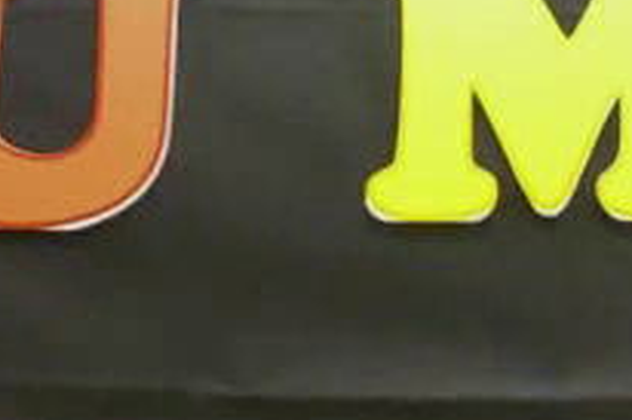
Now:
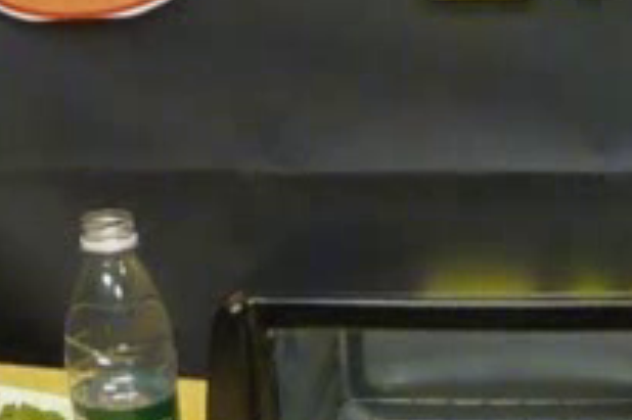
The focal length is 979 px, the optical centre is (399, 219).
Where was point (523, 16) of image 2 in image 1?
[475, 241]
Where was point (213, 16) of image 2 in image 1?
[157, 232]
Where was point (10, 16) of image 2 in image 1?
out of view
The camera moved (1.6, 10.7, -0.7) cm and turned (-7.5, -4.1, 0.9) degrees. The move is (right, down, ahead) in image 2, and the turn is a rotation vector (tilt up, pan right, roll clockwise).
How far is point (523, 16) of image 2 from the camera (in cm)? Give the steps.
In image 1: (475, 241)
Lens distortion: too large to triangulate
Depth by eye ≈ 83.9 cm
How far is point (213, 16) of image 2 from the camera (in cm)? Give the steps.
In image 1: (157, 232)
Lens distortion: too large to triangulate
Depth by eye ≈ 84.2 cm
